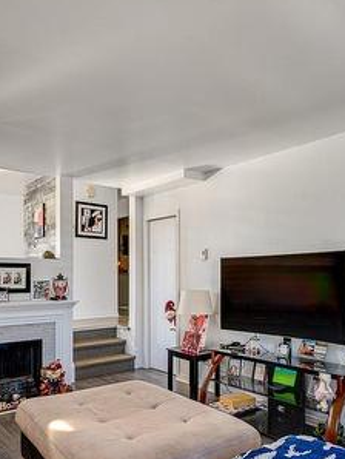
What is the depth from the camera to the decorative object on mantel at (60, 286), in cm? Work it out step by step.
Edges: (60, 272), (60, 300)
Actual size across the view ≈ 29.7 cm
Size in pixels = 300 - 272 = 28 px
Focal length ≈ 400 px
Distance from the camera = focal length × actual size / size in pixels = 400 × 29.7 / 28 = 424.3 cm
